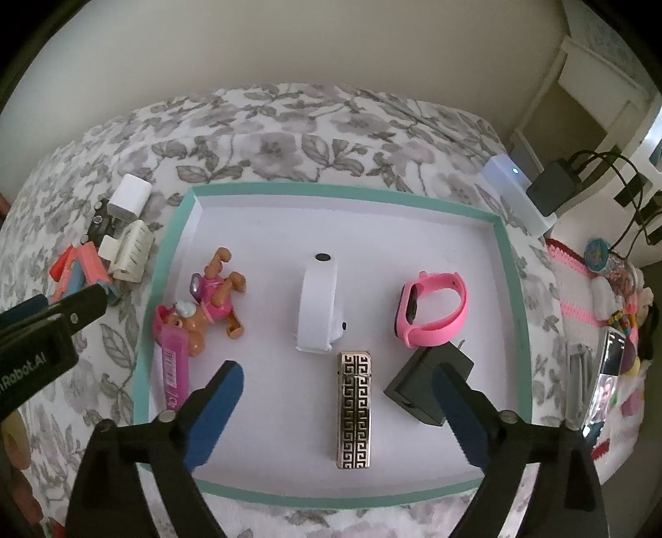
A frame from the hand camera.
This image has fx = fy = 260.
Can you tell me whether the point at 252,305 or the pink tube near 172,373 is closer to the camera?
The pink tube near 172,373.

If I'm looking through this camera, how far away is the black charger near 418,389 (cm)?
14.1 centimeters.

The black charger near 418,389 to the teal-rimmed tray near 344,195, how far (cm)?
15.8 centimeters.

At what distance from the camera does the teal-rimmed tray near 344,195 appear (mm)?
202 millimeters.

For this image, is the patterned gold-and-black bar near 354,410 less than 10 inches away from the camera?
Yes.

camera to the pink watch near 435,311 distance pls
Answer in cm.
19.2 centimeters.

